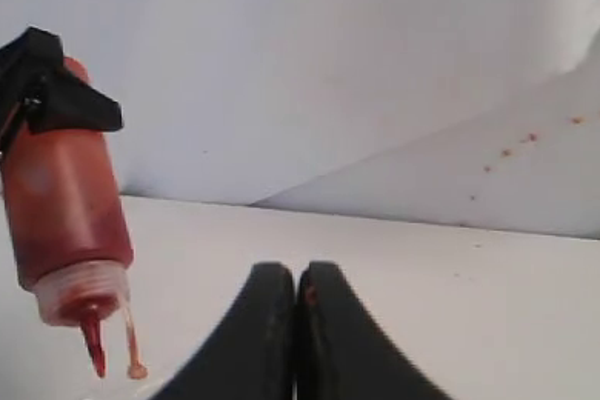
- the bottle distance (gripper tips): 36 centimetres.
